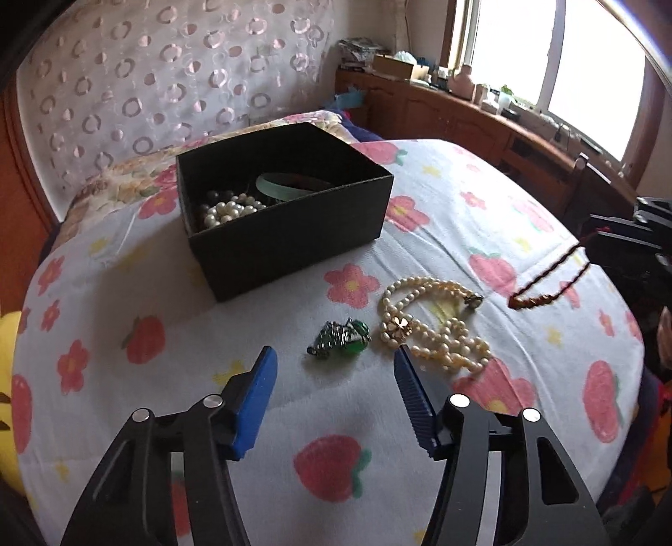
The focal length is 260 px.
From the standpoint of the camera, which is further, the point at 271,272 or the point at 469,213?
the point at 469,213

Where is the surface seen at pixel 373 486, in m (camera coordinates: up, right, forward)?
(-0.095, 0.018, 0.094)

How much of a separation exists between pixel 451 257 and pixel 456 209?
77 millimetres

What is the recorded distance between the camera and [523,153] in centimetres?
85.2

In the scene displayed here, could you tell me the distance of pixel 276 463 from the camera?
9.9 cm

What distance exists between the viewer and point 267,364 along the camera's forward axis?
101 mm

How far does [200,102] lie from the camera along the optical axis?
50.36 inches

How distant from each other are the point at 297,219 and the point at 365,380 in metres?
0.093

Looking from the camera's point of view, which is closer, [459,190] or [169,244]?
[169,244]

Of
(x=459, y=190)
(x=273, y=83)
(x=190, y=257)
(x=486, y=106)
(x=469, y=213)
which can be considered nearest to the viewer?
(x=190, y=257)

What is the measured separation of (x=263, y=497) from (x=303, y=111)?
2230 millimetres

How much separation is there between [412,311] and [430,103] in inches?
60.29

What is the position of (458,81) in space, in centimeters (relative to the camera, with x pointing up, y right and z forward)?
(124.7, 74.7, 107.3)

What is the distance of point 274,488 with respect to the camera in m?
0.091

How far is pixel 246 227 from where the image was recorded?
0.396ft

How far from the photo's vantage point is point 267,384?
0.324 ft

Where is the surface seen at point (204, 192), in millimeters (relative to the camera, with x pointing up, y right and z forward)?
(83, -116, 197)

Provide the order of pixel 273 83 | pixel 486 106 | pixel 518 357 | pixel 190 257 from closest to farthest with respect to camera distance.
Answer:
1. pixel 518 357
2. pixel 190 257
3. pixel 486 106
4. pixel 273 83

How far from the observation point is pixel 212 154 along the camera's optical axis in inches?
7.18

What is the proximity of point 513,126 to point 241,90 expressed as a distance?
5.742 feet

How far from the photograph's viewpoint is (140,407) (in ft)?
0.340

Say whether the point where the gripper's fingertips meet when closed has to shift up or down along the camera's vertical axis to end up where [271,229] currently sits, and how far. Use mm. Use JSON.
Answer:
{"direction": "up", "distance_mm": 64}

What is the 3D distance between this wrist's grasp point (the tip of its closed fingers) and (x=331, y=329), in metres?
0.015

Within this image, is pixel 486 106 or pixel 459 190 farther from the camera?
pixel 486 106

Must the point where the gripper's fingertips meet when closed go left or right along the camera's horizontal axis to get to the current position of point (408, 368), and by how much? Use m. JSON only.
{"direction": "right", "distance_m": 0.029}

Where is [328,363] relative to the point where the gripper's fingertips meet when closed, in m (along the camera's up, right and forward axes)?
(-0.007, -0.004, 0.003)

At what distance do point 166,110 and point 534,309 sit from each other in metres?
2.051
